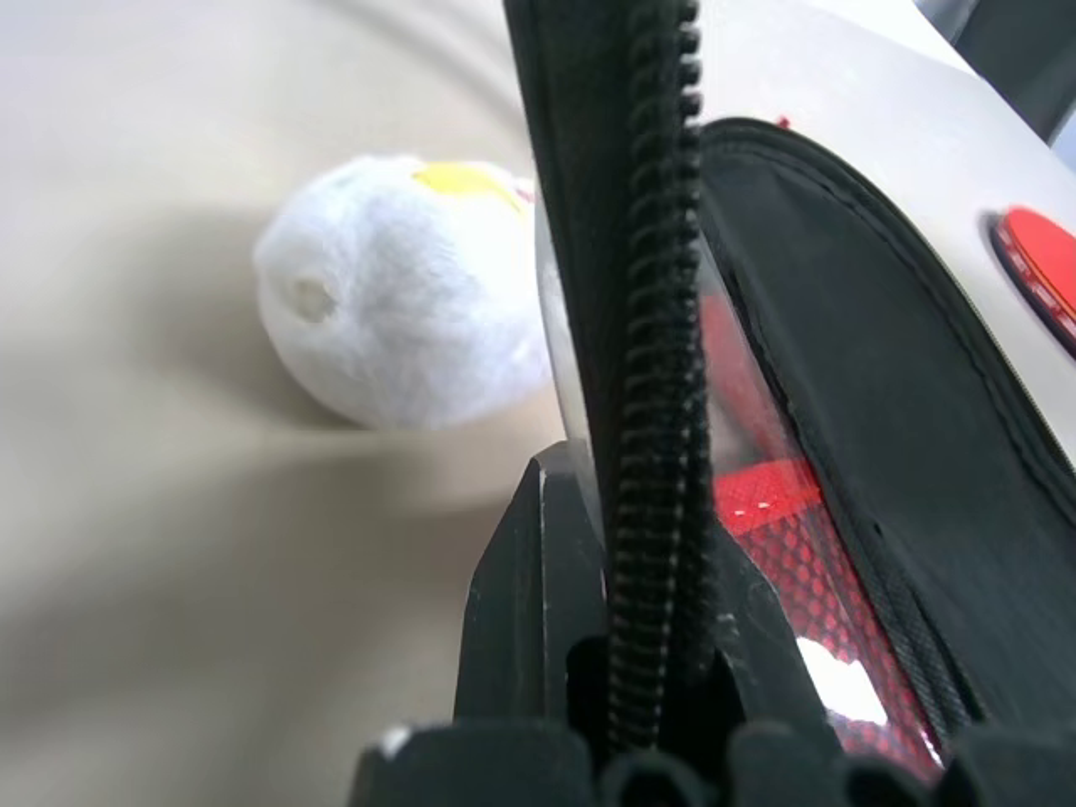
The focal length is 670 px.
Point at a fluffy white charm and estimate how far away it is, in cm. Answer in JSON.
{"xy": [397, 286], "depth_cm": 11.7}
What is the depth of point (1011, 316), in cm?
33.0
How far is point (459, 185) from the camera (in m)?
0.126
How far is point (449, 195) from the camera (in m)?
0.123
